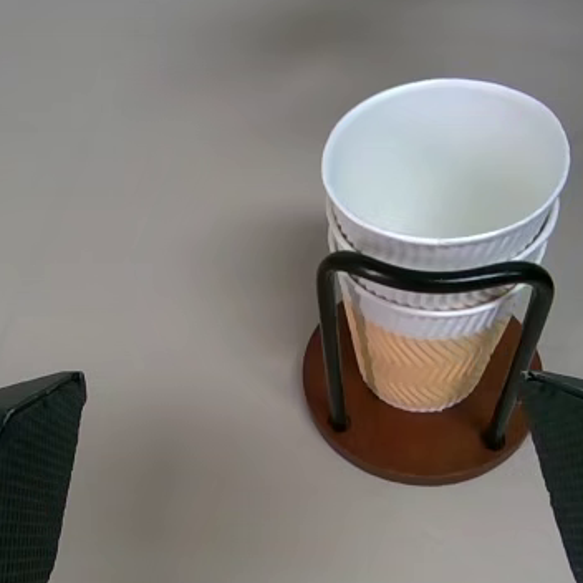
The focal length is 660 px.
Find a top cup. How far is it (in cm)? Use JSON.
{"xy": [446, 169], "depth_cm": 23.6}
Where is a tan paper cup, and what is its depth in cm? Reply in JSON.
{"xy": [423, 358], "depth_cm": 23.0}
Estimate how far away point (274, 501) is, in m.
0.28
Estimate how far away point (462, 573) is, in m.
0.25
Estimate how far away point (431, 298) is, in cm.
19.8
